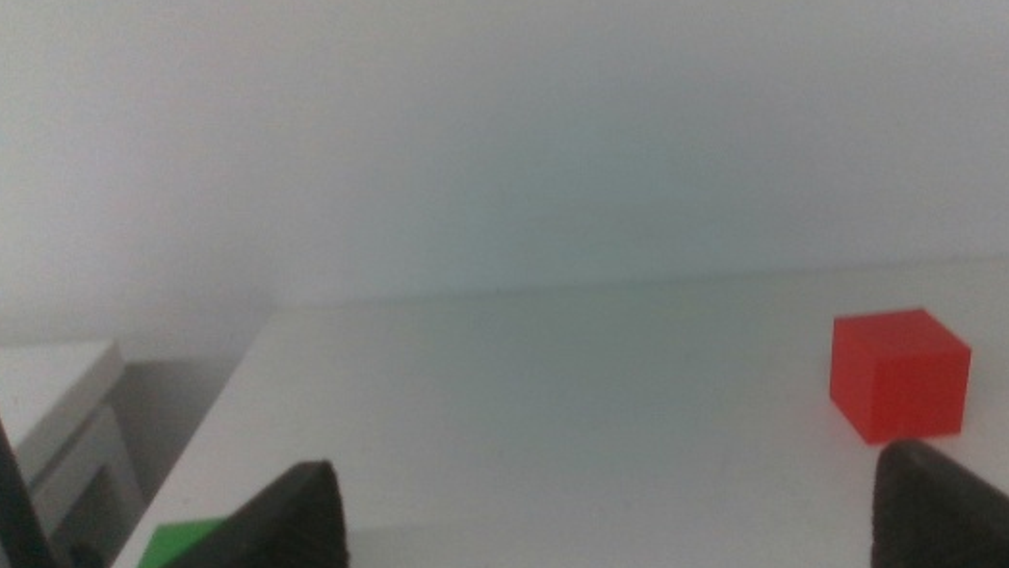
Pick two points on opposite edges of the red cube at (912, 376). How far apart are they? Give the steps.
Physical span ≈ 7.0 cm
Opposite edges: (830, 376), (967, 376)
Span in pixels = 967 - 830 = 137 px
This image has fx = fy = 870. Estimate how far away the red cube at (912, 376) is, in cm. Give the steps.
Depth = focal length · physical span / span in pixels = 870 · 7.0 / 137 = 44.5 cm
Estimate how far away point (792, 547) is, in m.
0.389
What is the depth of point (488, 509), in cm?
42.9
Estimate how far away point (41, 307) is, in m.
0.662
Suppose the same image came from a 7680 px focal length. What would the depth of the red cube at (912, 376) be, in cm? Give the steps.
Depth = focal length · physical span / span in pixels = 7680 · 7.0 / 137 = 392.4 cm
